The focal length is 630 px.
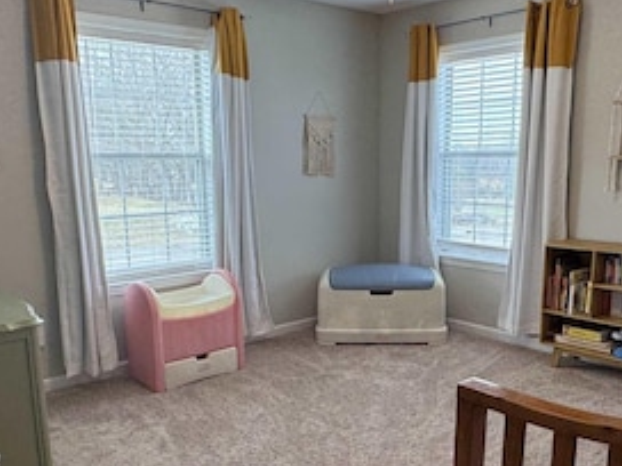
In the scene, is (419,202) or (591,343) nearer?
(591,343)

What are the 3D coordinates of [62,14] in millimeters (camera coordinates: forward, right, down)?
(3299, -1206, -1054)

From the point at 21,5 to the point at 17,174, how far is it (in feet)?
2.70

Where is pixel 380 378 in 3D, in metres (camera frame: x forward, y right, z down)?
(3.56, 0.41, 0.85)

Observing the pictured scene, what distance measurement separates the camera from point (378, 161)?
4.94 m

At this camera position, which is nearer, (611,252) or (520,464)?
(520,464)

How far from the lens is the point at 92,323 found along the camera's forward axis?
11.4 feet

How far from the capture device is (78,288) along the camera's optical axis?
3.48 meters

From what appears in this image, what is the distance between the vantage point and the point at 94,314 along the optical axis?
3481 mm

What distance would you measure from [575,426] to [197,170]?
3.37 metres

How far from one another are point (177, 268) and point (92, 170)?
0.82 meters

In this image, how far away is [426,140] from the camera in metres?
4.49

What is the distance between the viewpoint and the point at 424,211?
15.0 feet

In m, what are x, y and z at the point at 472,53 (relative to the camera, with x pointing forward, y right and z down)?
(4.31, 1.10, -1.19)

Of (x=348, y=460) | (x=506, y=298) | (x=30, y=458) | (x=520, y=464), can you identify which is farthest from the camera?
(x=506, y=298)

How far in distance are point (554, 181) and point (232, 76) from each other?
205 centimetres

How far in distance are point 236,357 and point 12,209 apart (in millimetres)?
1424

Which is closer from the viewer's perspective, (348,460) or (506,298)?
(348,460)

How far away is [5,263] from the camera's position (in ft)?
10.9

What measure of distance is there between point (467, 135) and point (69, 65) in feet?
8.33

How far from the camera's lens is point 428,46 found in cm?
442

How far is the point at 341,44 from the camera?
4.63 metres

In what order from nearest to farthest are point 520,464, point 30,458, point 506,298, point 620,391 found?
1. point 520,464
2. point 30,458
3. point 620,391
4. point 506,298
